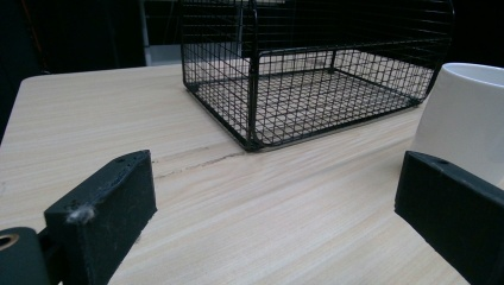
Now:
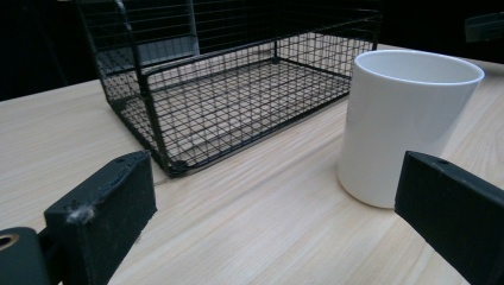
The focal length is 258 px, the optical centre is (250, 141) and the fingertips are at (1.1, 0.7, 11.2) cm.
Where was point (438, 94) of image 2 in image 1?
out of view
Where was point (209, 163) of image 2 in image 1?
[282, 145]
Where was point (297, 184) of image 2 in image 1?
[362, 175]
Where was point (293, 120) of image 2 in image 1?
[354, 122]
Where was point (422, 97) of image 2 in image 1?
out of view
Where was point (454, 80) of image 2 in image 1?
out of view
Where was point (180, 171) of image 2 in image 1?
[259, 146]
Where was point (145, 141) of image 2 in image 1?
[222, 119]
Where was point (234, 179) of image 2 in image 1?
[305, 162]
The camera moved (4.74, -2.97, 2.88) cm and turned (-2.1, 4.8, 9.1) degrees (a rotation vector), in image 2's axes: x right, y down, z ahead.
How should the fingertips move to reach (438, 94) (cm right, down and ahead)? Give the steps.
Match in image 1: out of view, so can't triangulate
Depth ~ 13.7 cm
Right of the camera ~ 10.1 cm
Down from the camera ~ -2.6 cm
From the fingertips = (right, down, depth) - fingertips = (10.1, -2.6, 13.7) - (1.1, 0.7, 11.2) = (9.0, -3.3, 2.5) cm
Between the fingers? no
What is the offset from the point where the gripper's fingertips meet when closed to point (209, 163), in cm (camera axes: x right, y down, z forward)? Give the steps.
Match in image 1: (282, 145)
Lens distortion: small
Without the rotation = (282, 145) rotated by (2.1, -4.8, -9.1) degrees = (260, 132)
Shift in x = 260 - 209 = 51 px
Pixels from centre = 260 - 250 = 10 px
Depth = (focal length * move right - pixels from centre * move ahead) / shift = (258 * 4.74 - 10 * 2.88) / 51 = (1222.92 - 28.8) / 51 = 1194.12 / 51 = 23.4 cm
Right of the camera = (x - centre x) * depth / focal length = (209 - 250) * 23.4 / 258 = -3.7 cm
Down from the camera = (y - centre y) * depth / focal length = (163 - 141) * 23.4 / 258 = 2.0 cm
From the fingertips = (right, down, depth) - fingertips = (-3.7, 2.0, 23.4) - (1.1, 0.7, 11.2) = (-4.8, 1.3, 12.2) cm
Between the fingers? no
